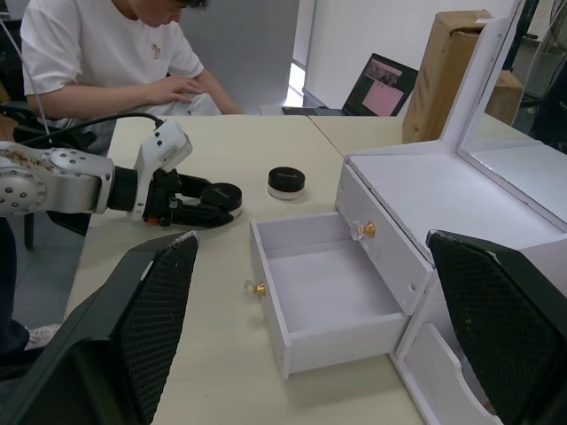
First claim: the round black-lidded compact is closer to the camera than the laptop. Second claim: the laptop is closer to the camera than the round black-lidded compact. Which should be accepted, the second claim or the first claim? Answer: The first claim
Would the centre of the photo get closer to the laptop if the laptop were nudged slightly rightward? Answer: No
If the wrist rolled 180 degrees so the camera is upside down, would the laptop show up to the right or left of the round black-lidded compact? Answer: Left
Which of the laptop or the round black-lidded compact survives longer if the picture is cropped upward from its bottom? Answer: The laptop
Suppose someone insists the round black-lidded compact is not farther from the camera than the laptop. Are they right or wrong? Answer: Right
